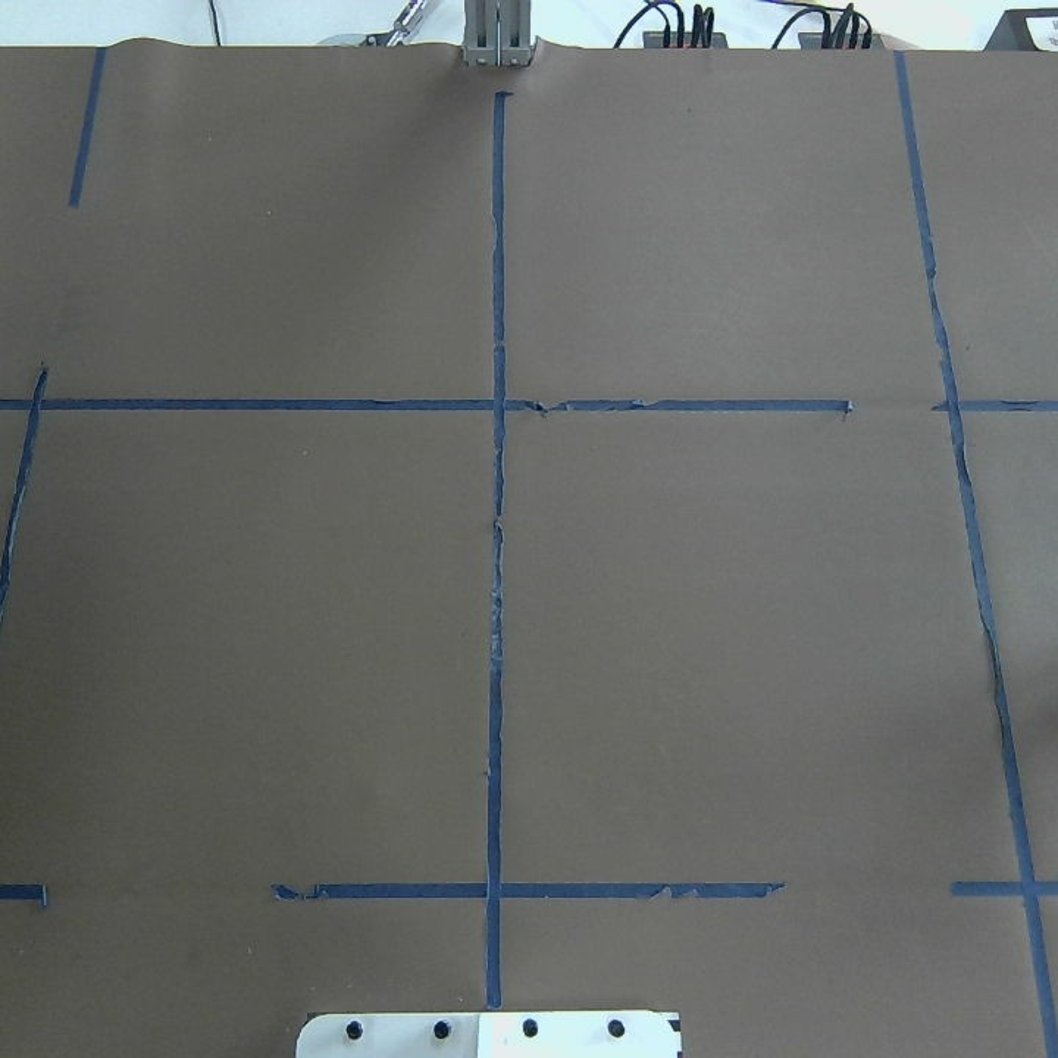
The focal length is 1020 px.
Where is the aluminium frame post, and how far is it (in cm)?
(497, 33), 98.9 cm
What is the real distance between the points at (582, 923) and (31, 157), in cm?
86.5
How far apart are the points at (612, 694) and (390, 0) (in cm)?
87.6
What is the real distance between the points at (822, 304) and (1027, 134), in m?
0.30
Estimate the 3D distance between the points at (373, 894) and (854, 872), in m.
0.36
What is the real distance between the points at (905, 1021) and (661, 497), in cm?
43.3
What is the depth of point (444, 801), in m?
0.78
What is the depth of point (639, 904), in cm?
75.8
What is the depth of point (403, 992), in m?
0.73
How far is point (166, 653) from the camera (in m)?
0.82
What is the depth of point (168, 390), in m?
0.90
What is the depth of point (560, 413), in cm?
89.6
